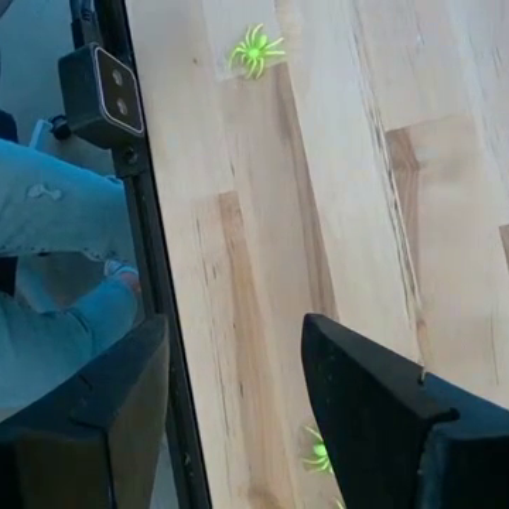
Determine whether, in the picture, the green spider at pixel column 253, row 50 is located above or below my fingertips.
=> The green spider at pixel column 253, row 50 appears above the fingertips in the picture.
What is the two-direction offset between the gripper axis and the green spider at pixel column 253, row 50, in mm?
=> It's 23 mm to the right and 74 mm up in the gripper's frame.
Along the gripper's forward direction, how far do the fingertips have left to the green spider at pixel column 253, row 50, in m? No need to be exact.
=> 0.21 m in the pointing direction.
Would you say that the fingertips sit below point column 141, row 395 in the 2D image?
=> No.
